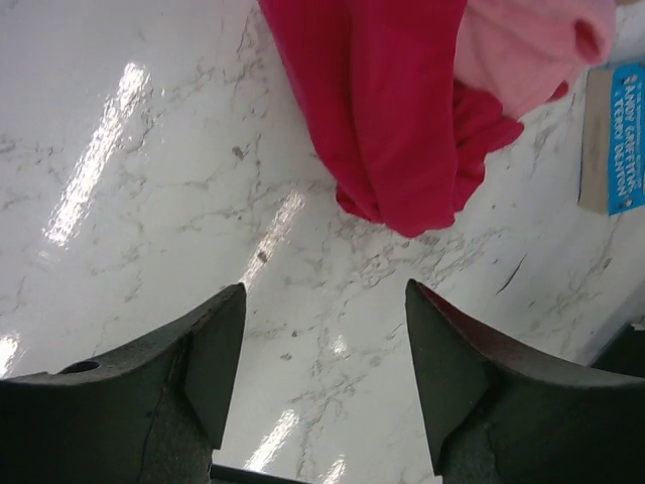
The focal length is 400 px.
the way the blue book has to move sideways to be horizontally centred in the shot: left.
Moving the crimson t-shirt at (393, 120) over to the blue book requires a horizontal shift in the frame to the right.
